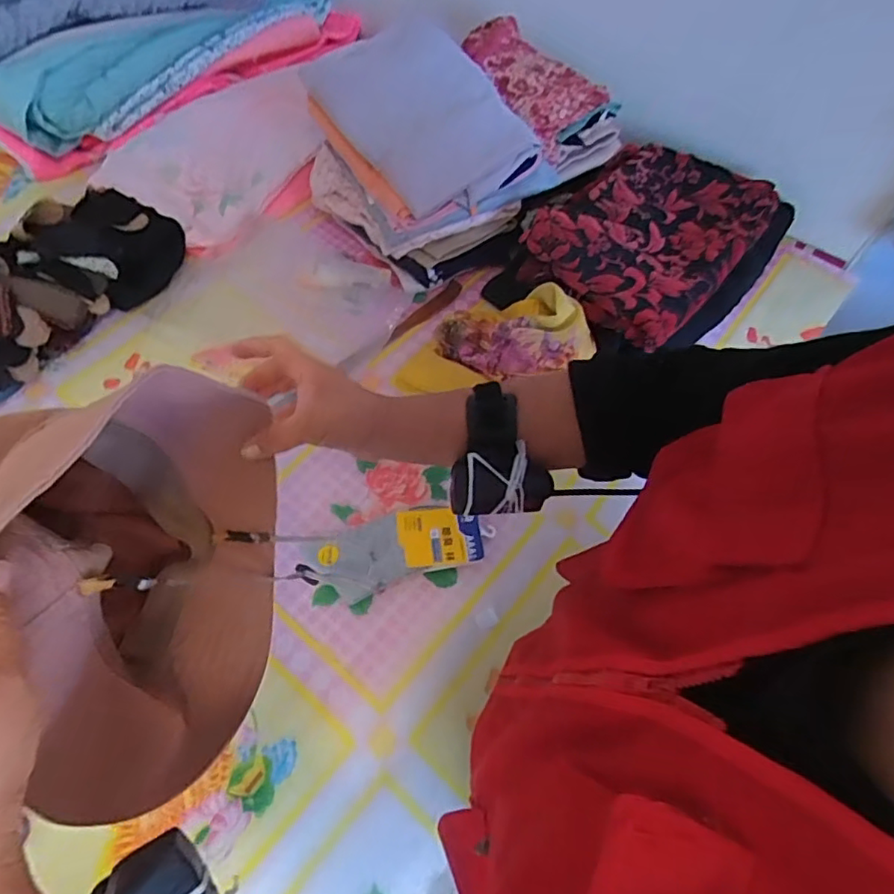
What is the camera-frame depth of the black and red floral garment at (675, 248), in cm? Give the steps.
Opposite edges: (722, 166), (595, 327)
Physical span across the line of sight ≈ 30.9 cm
Span in pixels = √((722 − 595)² + (327 − 166)²) = 205 px
Focal length ≈ 590 px
Depth = focal length × physical span / span in pixels = 590 × 30.9 / 205 = 88.9 cm
